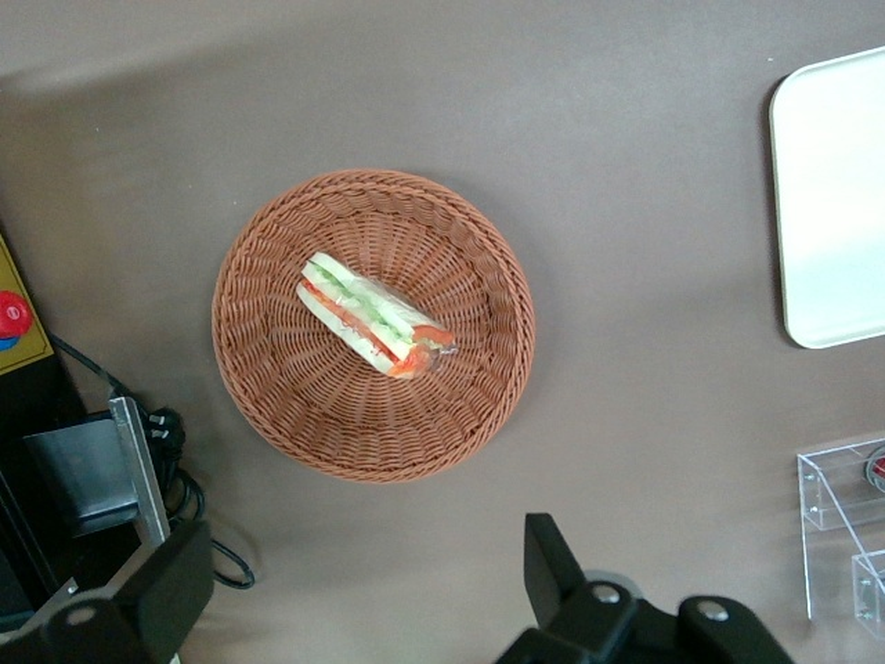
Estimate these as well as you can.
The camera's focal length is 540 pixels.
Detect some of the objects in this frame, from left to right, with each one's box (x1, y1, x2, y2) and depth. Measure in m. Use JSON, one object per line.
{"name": "red emergency stop button", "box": [0, 290, 33, 339], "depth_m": 0.488}
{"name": "brown wicker basket", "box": [213, 170, 535, 483], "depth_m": 0.547}
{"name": "wrapped sandwich", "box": [296, 252, 455, 379], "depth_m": 0.415}
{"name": "white tray", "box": [770, 47, 885, 349], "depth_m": 0.488}
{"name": "clear acrylic box", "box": [798, 433, 885, 640], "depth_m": 0.588}

